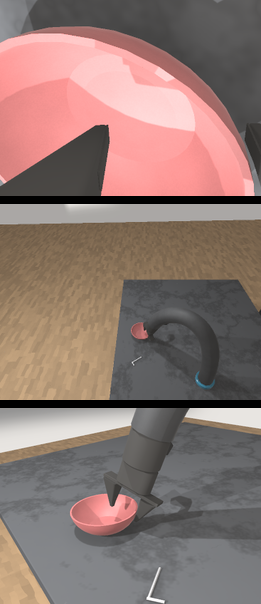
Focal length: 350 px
- Tell me how far into the scene the point at <8, 29> sits, measured from the camera. (Unit: cm) A rough figure will do.
- 17 cm
- Let me check the distance from the bowl at <140, 111> to the point at <8, 29>. (Unit: cm) A rough figure will do.
- 8 cm
- Where along the depth axis is the bowl at <140, 111>, counting from the camera, in cm? A rough figure will do.
- 17 cm
- How far is the point at <200, 112> from where the picture was taken, in cm? A rough figure will do.
- 15 cm
- Estimate how far from the lens the point at <257, 121> is. (Unit: cm) A rough figure will do.
- 15 cm
